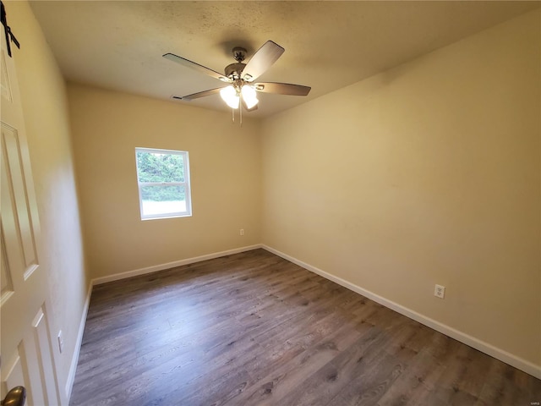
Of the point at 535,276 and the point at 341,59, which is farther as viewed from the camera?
the point at 341,59

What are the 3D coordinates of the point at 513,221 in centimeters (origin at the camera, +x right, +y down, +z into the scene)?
(176, 13, 159)

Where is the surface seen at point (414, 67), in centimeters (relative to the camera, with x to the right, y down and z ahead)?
(132, -125, 202)

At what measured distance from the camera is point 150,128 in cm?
302

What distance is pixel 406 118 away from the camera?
83.4 inches

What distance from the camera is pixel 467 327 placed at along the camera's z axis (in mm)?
1855

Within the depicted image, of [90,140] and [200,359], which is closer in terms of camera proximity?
[200,359]

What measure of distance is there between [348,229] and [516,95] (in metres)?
1.77

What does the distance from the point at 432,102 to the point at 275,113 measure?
2.29m

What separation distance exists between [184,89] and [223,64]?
81cm

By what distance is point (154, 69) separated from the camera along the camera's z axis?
2203 millimetres

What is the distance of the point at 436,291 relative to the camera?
2012 mm

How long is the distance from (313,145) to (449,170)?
63.6 inches

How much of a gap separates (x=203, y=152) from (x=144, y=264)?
187 centimetres

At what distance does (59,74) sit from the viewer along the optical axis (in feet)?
6.93

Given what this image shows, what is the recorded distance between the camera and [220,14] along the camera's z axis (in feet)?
4.85

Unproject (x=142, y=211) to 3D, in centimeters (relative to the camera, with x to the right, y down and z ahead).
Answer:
(-183, 13, 314)

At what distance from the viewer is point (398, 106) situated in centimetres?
216

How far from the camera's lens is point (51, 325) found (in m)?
1.05

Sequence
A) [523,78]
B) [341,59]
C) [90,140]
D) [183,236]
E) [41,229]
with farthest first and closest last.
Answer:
[183,236], [90,140], [341,59], [523,78], [41,229]

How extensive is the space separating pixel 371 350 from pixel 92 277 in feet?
10.8

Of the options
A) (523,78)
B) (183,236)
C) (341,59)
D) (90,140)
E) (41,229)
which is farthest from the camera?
(183,236)

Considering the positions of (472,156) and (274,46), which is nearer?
(274,46)
